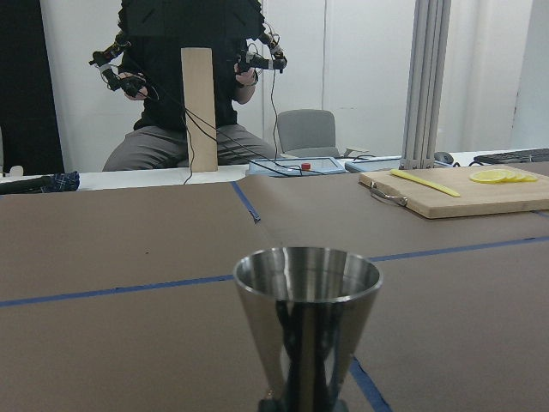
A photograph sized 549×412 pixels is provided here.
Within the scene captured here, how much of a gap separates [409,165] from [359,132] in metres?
2.145

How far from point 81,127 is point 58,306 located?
2.295 meters

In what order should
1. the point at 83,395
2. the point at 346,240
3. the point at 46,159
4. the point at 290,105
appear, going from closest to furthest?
the point at 83,395 < the point at 346,240 < the point at 46,159 < the point at 290,105

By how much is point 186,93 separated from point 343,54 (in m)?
1.735

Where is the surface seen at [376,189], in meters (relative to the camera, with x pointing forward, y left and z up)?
(0.692, -0.175, 0.033)

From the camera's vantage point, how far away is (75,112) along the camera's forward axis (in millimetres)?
2323

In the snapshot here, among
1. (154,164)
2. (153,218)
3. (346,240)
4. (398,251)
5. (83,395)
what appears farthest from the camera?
(154,164)

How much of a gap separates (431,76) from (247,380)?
0.720m

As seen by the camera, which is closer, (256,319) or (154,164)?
(256,319)

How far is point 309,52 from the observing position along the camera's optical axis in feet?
8.638

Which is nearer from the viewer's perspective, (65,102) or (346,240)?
(346,240)

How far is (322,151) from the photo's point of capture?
8.534 ft

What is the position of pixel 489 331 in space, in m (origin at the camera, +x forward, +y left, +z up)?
(0.305, -0.164, -0.095)

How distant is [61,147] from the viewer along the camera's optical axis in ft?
7.704

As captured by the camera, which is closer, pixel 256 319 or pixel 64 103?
pixel 256 319

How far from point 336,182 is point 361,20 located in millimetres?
2290

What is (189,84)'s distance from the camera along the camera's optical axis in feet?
4.179

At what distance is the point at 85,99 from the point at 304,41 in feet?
4.615

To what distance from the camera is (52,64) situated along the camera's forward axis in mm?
2225

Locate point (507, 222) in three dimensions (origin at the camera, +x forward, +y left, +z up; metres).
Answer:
(0.542, -0.316, -0.020)

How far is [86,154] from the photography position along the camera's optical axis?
7.878ft

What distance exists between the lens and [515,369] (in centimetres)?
26.4

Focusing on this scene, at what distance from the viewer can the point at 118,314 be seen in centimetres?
33.2
